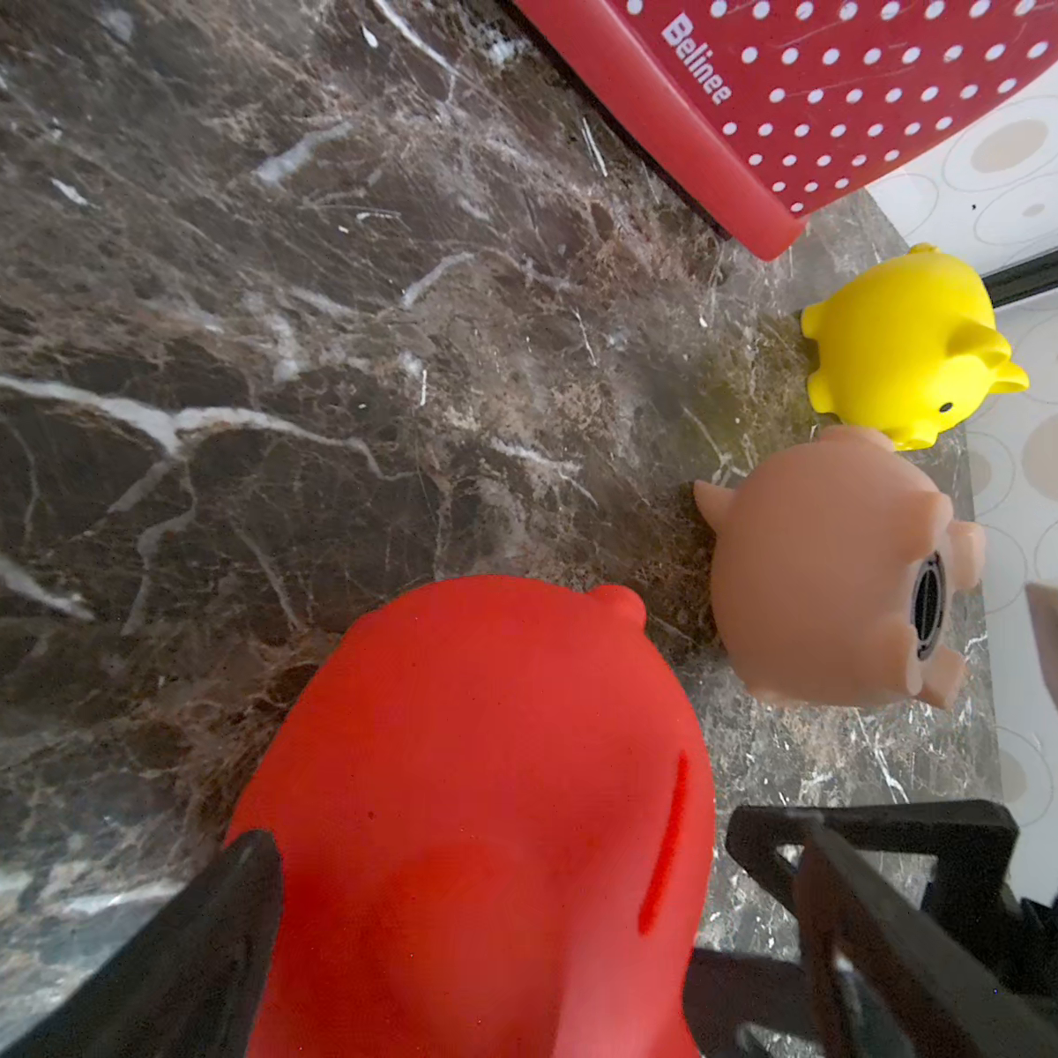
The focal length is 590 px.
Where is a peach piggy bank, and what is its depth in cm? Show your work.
Location: (846, 553)
Endpoints: (835, 703), (841, 426)
Apparent size = sqrt((841 - 835)**2 + (703 - 426)**2) = 277 px
True size ~ 11.6 cm
Distance from the camera = focal length * true size / apparent size = 590 * 11.6 / 277 = 24.7 cm
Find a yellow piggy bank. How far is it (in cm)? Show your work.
Location: (917, 354)
Endpoints: (857, 277), (947, 428)
Apparent size = sqrt((947 - 857)**2 + (428 - 277)**2) = 176 px
True size ~ 10.9 cm
Distance from the camera = focal length * true size / apparent size = 590 * 10.9 / 176 = 36.5 cm
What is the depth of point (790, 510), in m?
0.259
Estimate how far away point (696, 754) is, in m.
0.130
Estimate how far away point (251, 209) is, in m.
0.177
